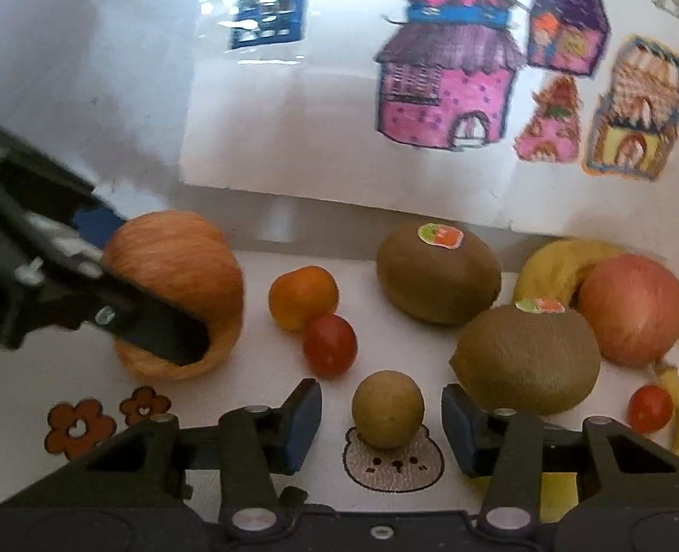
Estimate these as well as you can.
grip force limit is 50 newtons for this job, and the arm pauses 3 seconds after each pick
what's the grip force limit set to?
the grip force limit is 50 newtons.
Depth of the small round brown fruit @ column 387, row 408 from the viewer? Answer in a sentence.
Measured from the camera, the small round brown fruit @ column 387, row 408 is 14.2 centimetres away.
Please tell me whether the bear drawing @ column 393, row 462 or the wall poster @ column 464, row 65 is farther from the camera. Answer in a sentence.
Comparing the wall poster @ column 464, row 65 and the bear drawing @ column 393, row 462, the more distant object is the wall poster.
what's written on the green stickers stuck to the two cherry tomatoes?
the cherry tomatoes don't have stickers, it's the two kiwis that do.
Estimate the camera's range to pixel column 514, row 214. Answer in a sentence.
The distance between the camera and pixel column 514, row 214 comes out to 24.3 centimetres.
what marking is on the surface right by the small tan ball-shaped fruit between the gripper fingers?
there's a little cartoon animal face printed there.
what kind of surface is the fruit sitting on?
a white surface with printed cartoon designs
